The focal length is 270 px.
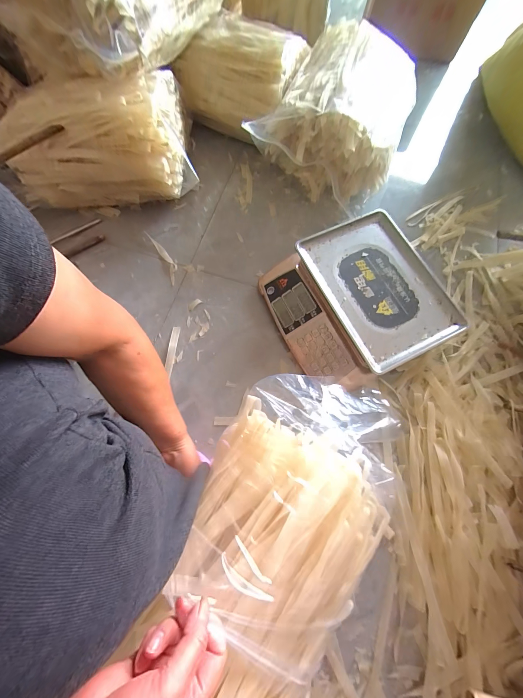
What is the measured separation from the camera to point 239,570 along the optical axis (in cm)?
27.6

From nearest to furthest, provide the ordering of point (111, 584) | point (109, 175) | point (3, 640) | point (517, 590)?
point (3, 640) → point (111, 584) → point (517, 590) → point (109, 175)

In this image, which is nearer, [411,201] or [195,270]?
[195,270]

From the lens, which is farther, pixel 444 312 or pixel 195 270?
pixel 195 270

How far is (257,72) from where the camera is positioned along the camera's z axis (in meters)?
0.681

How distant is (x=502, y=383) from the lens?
2.076 feet

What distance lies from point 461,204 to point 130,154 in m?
0.911

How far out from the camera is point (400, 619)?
497mm

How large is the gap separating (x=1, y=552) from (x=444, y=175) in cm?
122.5

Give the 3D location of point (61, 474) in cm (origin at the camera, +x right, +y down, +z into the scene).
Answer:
(-12.2, 7.6, 16.4)

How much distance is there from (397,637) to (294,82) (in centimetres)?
122.3

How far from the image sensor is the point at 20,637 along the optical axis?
12.2cm

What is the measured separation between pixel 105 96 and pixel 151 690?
0.901 metres

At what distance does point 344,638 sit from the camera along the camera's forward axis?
489mm

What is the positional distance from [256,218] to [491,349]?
695mm

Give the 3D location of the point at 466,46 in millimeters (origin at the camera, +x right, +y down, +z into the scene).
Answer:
(748, -1102, 977)

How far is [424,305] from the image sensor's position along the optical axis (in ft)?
1.896

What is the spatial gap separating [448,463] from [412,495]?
98 mm

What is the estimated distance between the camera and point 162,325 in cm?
66.1

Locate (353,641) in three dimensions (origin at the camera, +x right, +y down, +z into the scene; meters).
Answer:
(0.166, 0.532, 0.487)

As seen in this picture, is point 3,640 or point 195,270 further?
point 195,270

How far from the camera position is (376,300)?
1.898 ft

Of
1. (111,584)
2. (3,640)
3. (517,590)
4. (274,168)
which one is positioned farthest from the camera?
(274,168)
